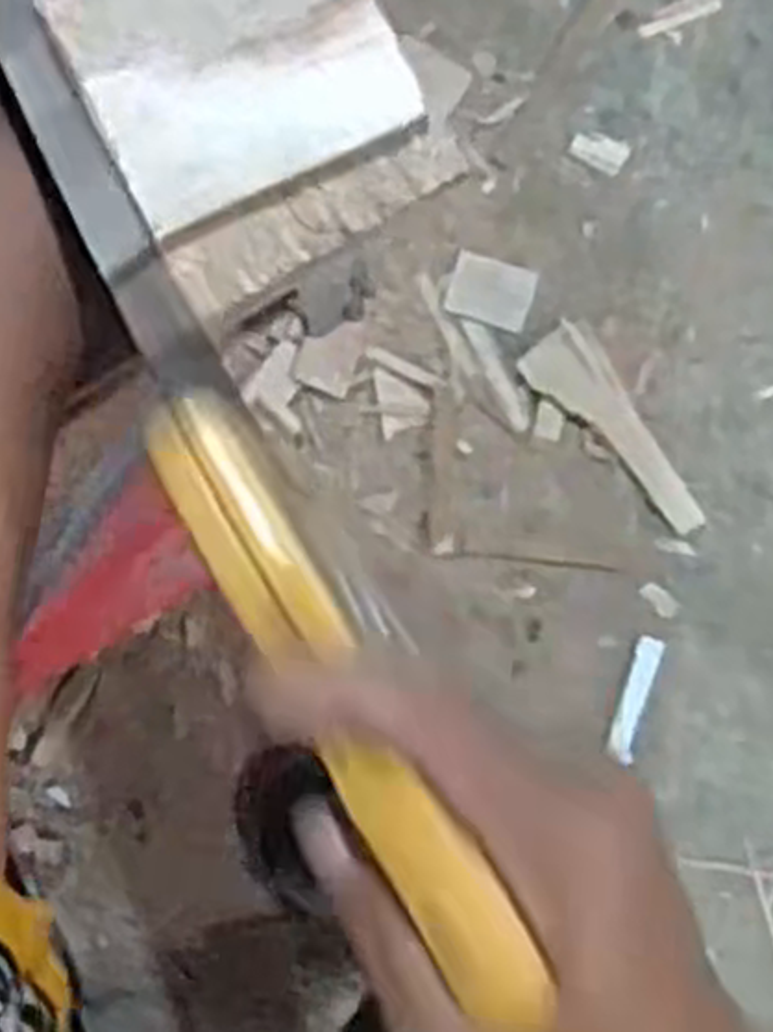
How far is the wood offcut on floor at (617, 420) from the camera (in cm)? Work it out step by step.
Opposite edges: (531, 346), (706, 522)
True span ≈ 19.2 cm
Span in pixels = √((706 - 531)² + (522 - 346)²) = 248 px
Focal length ≈ 1430 px
Distance from the camera = focal length × true span / span in pixels = 1430 × 19.2 / 248 = 110.7 cm
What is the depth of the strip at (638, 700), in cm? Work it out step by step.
Opposite edges: (652, 637), (616, 759)
True span ≈ 9.8 cm
Span in pixels = √((652 - 616)² + (759 - 637)²) = 127 px
Distance from the camera = focal length × true span / span in pixels = 1430 × 9.8 / 127 = 110.3 cm
